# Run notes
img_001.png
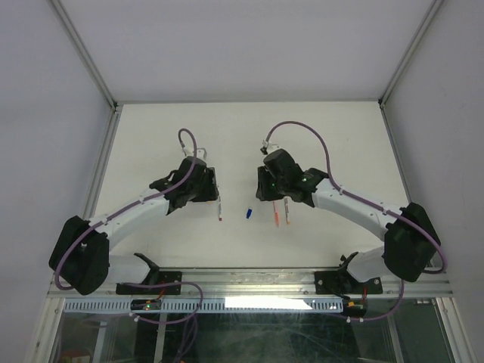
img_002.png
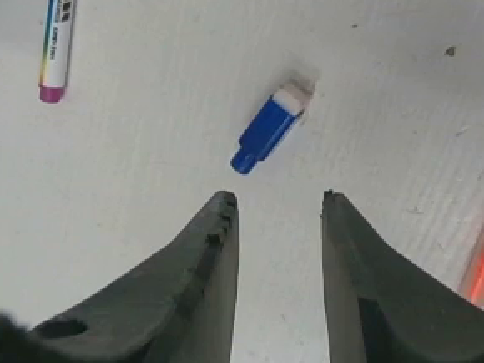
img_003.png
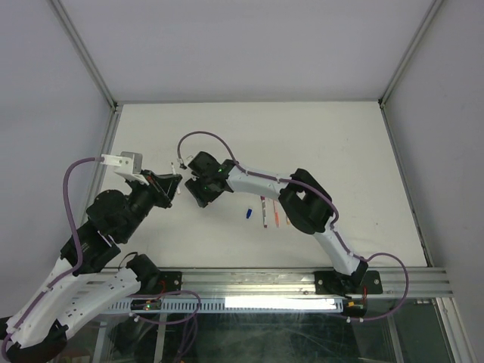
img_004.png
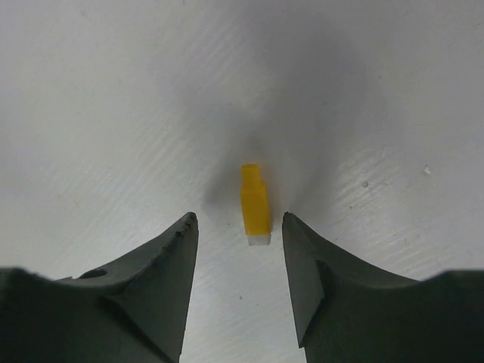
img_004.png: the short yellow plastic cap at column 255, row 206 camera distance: 14.4 cm
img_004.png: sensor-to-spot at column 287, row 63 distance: 12.9 cm
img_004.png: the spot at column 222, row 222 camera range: 16.2 cm
